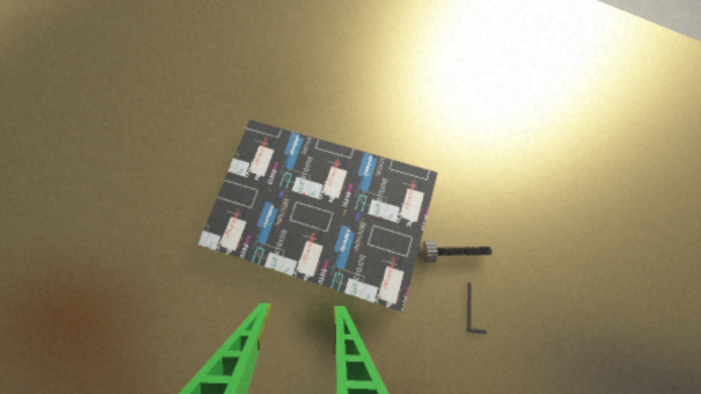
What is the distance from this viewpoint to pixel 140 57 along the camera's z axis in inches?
14.72

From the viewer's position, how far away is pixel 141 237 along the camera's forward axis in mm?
325

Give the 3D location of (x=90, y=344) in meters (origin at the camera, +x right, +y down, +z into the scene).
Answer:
(-0.228, 0.129, 0.301)

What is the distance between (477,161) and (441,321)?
0.152 meters

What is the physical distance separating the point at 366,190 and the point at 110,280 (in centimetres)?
24.8

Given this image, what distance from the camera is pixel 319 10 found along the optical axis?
0.393m

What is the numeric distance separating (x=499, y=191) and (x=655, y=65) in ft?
0.715

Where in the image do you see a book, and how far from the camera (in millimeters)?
[322,213], 317 millimeters

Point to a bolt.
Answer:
[452, 251]

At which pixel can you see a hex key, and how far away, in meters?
[469, 313], 0.313 meters

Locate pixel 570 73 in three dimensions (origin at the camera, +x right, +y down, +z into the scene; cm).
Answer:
(22.4, -12.7, 37.8)

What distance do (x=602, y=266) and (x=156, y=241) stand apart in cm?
40.3

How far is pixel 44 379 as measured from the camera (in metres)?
0.294

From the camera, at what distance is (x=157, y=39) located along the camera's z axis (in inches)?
14.96

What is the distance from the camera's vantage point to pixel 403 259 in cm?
30.8

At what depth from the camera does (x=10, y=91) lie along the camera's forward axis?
1.184 feet

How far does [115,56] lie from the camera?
1.227 feet
